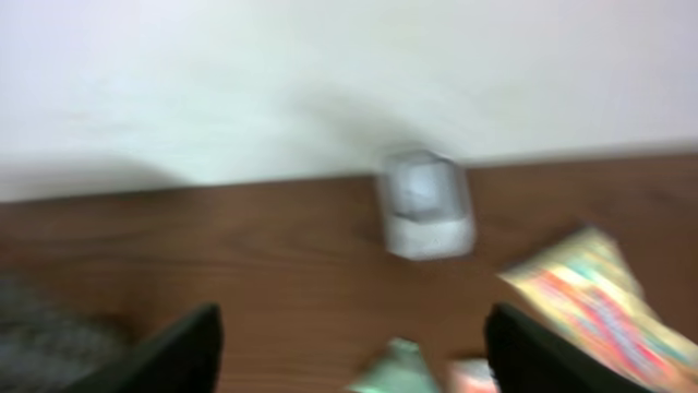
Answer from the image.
[INFO] distance from camera to pixel (343, 133) (cm): 49.0
[INFO] distance camera to pixel (405, 225) (cm): 43.9
[INFO] pixel (301, 78) distance to camera (cm): 40.9
[INFO] pixel (73, 98) distance from lens (cm): 41.9
[INFO] depth reading for pixel (603, 246) (cm): 42.6
